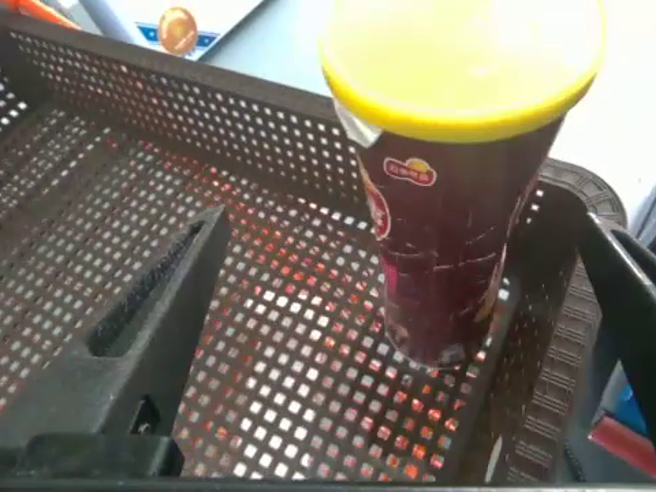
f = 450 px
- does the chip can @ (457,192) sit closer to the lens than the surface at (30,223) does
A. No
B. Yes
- B
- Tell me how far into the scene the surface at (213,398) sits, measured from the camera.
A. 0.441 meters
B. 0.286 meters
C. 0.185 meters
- B
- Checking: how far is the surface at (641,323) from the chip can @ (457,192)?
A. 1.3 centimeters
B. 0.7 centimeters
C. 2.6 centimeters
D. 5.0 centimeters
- D
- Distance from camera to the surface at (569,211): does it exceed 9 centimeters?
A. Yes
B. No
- A
